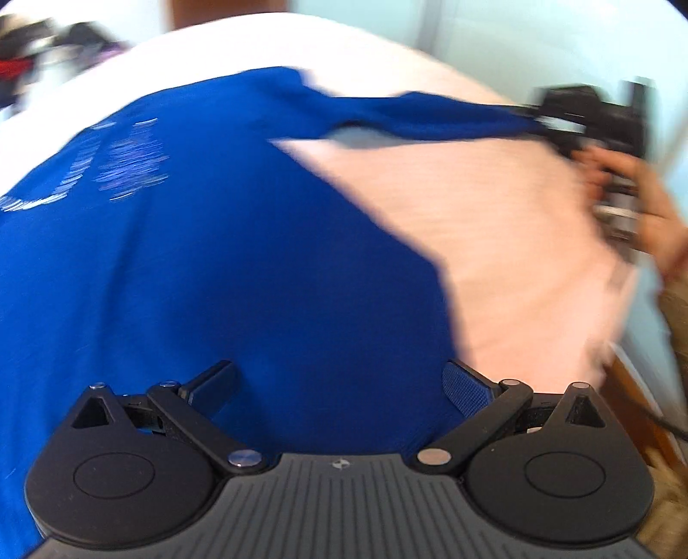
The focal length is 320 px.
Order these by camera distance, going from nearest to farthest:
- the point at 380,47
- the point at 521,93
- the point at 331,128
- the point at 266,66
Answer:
1. the point at 331,128
2. the point at 266,66
3. the point at 380,47
4. the point at 521,93

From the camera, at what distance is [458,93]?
12.74 inches

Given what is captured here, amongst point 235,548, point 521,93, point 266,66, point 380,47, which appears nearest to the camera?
point 235,548

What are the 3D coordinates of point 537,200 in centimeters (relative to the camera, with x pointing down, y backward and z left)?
(-6.9, -22.2, -16.1)

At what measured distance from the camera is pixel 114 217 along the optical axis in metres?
0.175

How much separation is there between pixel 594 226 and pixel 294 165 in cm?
26.2

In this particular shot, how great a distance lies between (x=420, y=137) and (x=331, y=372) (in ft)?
0.697

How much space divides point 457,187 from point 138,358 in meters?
0.228

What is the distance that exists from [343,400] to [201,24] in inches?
31.80

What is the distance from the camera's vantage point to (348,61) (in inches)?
13.49

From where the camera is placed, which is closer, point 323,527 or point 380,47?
point 323,527

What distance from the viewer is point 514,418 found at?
0.074 metres

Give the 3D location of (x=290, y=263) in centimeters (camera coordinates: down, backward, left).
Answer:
(-1.2, -17.0, 2.7)

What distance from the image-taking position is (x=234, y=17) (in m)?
0.520

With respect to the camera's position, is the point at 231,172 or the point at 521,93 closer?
the point at 231,172

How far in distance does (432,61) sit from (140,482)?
0.535 metres

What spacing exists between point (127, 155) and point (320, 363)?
0.235 meters

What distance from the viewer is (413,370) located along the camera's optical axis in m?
0.143

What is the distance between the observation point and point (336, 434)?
4.96 inches

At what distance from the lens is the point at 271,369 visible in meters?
0.140

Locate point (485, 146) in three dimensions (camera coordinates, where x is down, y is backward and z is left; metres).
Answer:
(-0.127, -0.256, -0.133)

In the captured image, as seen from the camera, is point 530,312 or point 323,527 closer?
point 323,527

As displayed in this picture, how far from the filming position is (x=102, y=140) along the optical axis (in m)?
0.228
